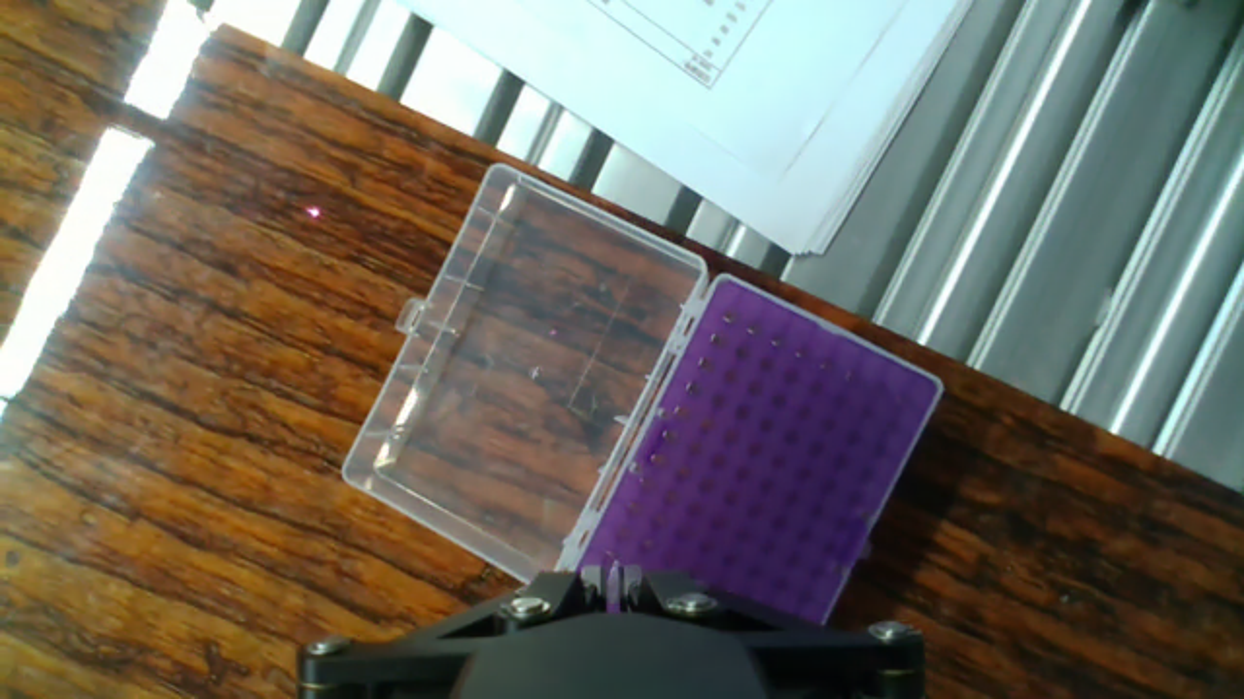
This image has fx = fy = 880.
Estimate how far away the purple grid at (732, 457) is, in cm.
28.8
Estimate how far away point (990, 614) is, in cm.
33.4
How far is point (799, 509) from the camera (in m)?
0.289
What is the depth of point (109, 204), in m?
0.333
